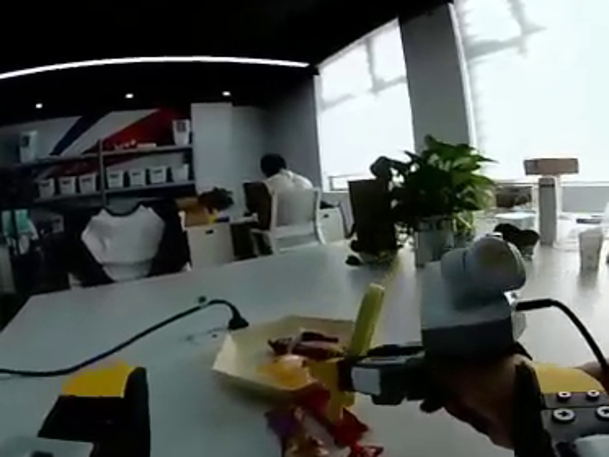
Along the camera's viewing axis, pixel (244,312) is 26.5 inches out.
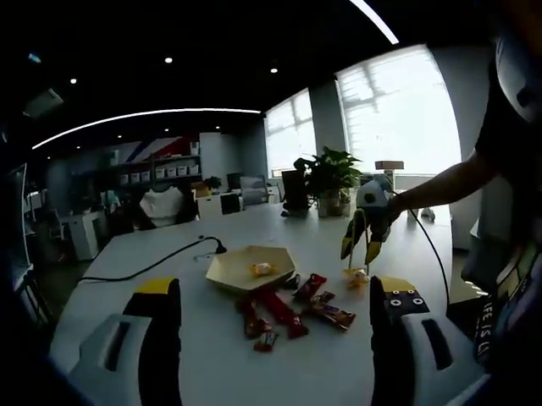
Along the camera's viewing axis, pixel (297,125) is 131.7 inches out.
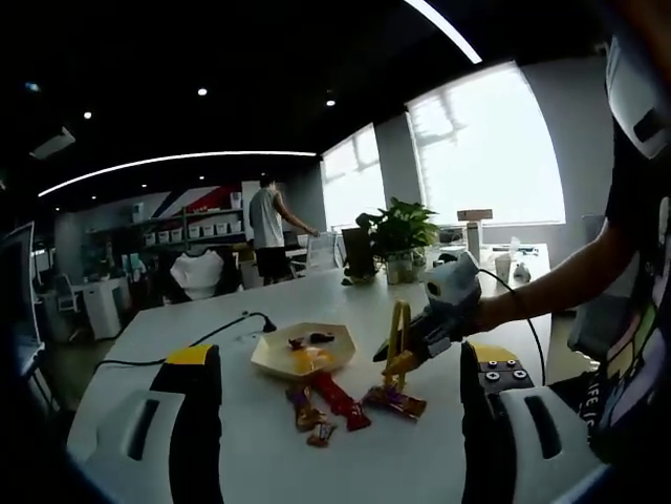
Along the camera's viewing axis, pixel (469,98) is 68.6 inches out.
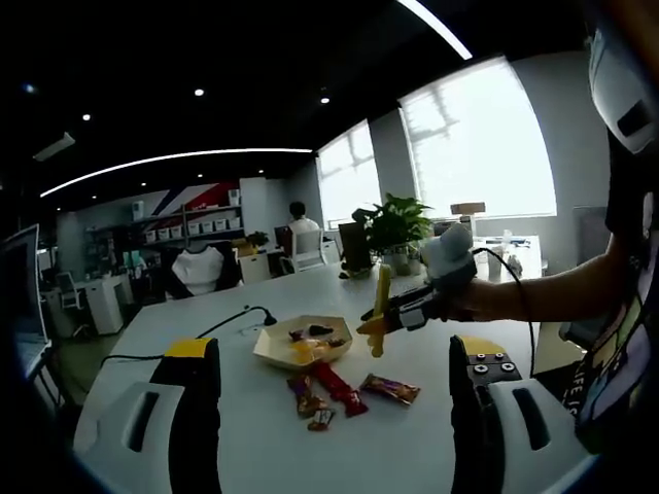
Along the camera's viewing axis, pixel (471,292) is 9.3 inches out.
